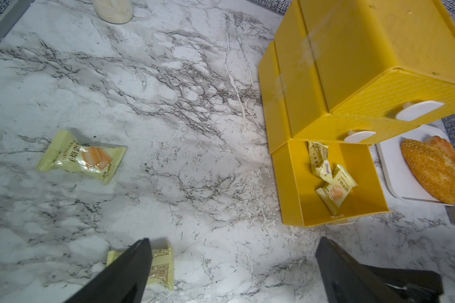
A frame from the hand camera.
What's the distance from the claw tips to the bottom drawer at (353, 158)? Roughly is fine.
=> 37 cm
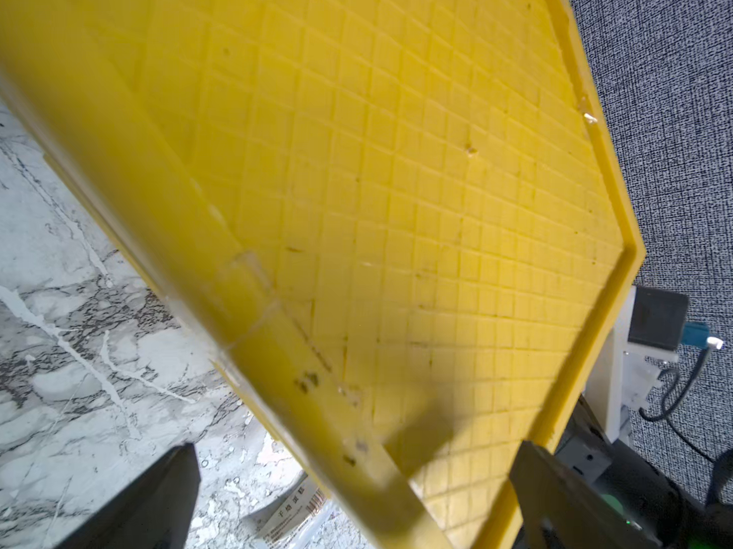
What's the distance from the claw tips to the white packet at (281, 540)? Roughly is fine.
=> 24 cm
